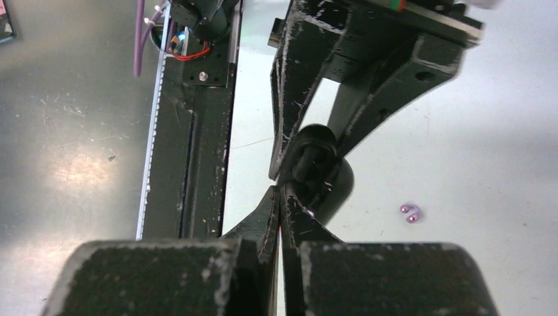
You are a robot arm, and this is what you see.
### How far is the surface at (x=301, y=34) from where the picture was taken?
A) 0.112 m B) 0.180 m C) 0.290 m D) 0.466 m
A

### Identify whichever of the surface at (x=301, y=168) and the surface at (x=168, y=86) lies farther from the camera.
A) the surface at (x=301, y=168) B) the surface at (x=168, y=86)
B

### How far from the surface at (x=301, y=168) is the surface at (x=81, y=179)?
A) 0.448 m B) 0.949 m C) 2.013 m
A

